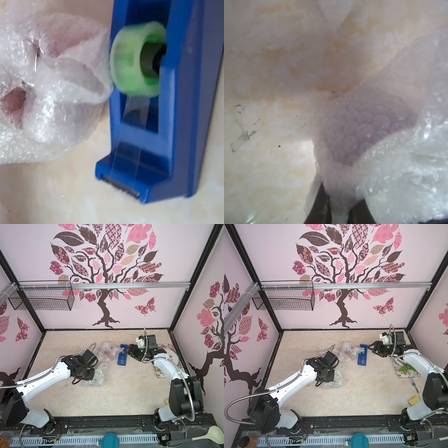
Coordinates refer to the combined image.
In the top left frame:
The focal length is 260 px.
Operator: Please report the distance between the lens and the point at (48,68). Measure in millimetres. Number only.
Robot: 193
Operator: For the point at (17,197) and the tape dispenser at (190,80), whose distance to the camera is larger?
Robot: point at (17,197)
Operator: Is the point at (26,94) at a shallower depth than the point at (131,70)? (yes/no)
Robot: no
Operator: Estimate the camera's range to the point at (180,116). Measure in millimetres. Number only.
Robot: 196
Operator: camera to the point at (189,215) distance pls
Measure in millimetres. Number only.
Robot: 249
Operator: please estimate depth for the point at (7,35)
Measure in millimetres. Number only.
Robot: 225
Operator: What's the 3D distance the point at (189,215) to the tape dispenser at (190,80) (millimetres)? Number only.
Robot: 112
